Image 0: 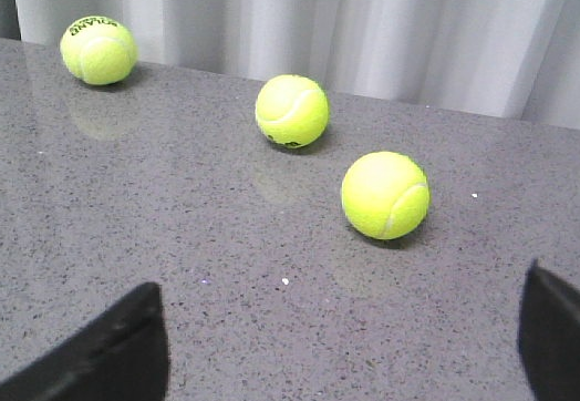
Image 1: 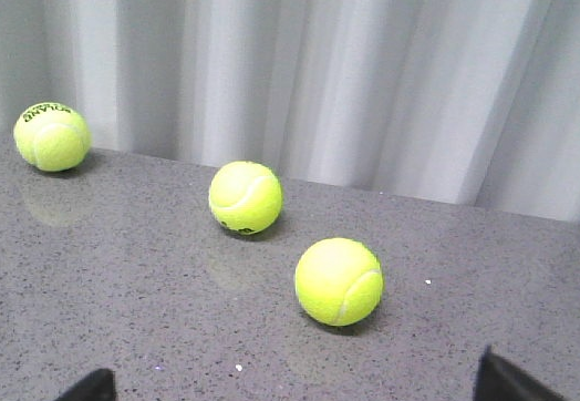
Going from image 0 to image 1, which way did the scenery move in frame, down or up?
down

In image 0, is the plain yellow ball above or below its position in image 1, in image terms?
above

